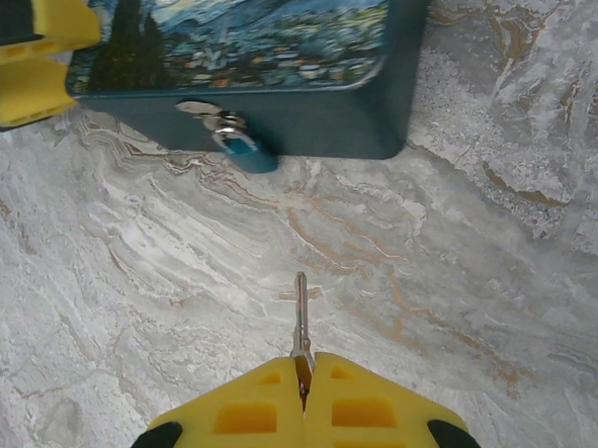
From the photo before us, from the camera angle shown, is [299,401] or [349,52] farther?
[349,52]

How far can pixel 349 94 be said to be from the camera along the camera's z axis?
0.148 meters

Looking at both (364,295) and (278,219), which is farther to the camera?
(278,219)

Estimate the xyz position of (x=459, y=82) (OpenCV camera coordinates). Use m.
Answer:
(0.084, -0.074, 0.206)

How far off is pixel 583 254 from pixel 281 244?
0.143 meters

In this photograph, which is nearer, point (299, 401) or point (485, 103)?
point (299, 401)

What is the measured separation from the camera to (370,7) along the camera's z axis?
149 mm

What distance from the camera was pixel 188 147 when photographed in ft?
0.840

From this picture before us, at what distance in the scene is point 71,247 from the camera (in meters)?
0.287

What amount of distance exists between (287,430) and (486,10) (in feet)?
0.762

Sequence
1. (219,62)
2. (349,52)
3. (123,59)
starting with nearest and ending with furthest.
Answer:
1. (349,52)
2. (219,62)
3. (123,59)

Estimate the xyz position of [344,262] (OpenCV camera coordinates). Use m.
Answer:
(0.024, 0.020, 0.207)

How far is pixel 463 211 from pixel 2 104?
11.45 inches

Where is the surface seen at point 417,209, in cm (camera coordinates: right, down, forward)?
(6.0, -0.7, 19.9)

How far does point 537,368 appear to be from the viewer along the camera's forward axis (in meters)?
0.164

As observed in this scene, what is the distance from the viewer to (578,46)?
189 mm

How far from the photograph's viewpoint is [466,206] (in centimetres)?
19.1

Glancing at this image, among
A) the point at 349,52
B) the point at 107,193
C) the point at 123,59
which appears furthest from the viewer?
the point at 107,193

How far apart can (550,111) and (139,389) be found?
0.270 meters

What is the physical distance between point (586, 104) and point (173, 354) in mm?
251

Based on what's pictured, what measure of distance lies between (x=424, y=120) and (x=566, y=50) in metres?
0.072

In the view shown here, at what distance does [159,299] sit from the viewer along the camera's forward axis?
0.807ft

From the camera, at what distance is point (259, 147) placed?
214 millimetres
